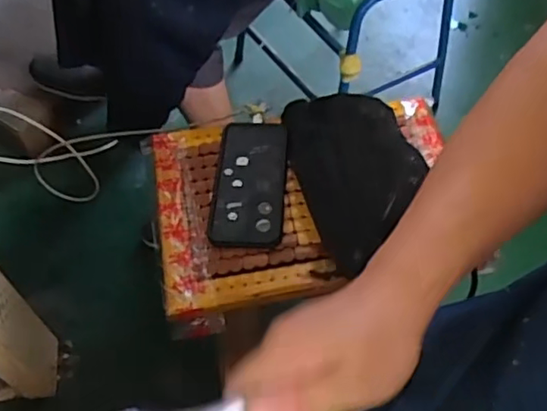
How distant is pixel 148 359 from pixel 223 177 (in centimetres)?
58.2

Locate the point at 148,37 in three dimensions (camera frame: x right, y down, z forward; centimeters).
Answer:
(-18.9, -25.6, 91.6)

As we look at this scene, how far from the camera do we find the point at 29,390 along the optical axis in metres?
0.96

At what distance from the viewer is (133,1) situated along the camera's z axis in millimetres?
873

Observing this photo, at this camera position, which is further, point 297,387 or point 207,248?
point 207,248

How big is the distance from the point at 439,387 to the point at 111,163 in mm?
1054

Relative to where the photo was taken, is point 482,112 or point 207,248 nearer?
point 482,112

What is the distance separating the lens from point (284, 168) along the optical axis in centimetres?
68.5

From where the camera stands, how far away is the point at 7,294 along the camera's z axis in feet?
2.81

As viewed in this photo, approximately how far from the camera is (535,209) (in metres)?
0.38

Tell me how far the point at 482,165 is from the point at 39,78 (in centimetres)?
114.7

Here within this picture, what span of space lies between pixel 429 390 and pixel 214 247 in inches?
11.68

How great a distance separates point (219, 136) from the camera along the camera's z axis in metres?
0.74

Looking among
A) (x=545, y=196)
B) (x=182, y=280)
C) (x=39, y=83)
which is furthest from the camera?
(x=39, y=83)

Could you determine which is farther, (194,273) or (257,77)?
(257,77)

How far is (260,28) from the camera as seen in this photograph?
135.8cm

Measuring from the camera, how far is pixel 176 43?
923 millimetres

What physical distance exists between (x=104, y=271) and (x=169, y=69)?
52.4 cm

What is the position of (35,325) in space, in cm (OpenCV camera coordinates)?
(-37.7, 19.2, 95.6)

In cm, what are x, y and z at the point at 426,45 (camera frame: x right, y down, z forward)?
(44.4, -46.4, 170.5)

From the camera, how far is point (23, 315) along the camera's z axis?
0.90 meters

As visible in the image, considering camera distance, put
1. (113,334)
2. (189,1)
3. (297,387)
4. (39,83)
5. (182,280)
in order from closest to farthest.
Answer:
1. (297,387)
2. (182,280)
3. (189,1)
4. (113,334)
5. (39,83)

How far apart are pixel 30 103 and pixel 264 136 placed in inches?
32.97
